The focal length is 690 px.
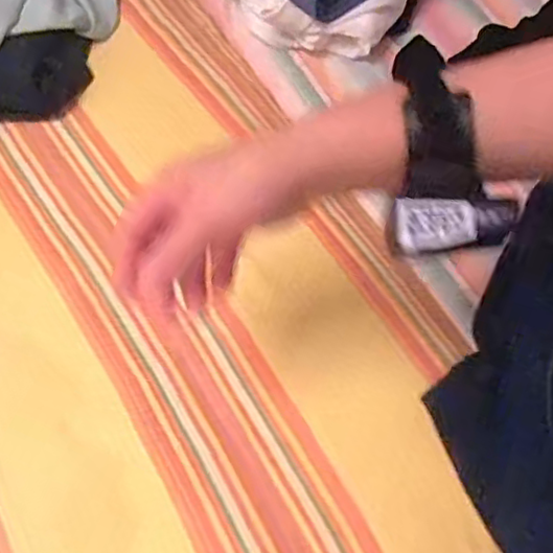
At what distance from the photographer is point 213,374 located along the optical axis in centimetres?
57.3

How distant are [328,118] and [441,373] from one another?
0.291m

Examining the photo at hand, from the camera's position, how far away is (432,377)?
0.577 metres

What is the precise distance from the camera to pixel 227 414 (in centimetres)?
56.4

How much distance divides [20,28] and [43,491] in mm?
438

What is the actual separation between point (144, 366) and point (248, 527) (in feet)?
0.486

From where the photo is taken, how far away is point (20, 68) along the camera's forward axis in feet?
2.216

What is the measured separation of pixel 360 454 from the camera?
21.71 inches

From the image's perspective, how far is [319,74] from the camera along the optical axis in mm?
735

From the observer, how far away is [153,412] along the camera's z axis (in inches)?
22.46

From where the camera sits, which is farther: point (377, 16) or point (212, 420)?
point (377, 16)

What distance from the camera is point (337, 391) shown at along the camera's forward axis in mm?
568

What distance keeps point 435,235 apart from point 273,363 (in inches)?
9.77

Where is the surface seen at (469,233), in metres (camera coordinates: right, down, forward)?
(0.101, -0.023, 0.357)

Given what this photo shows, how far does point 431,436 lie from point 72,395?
28.8 cm

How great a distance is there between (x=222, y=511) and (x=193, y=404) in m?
0.082

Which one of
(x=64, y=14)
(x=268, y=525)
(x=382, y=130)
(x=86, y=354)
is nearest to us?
(x=382, y=130)

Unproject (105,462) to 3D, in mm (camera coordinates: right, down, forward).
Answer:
(-131, 141, 562)

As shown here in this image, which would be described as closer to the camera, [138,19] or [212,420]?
[212,420]

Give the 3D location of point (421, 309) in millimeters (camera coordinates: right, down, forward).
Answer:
(127, 28, 608)

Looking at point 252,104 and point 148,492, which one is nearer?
point 148,492

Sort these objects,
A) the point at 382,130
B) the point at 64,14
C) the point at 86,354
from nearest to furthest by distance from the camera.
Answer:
the point at 382,130 → the point at 86,354 → the point at 64,14

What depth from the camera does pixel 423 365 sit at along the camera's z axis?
581 mm
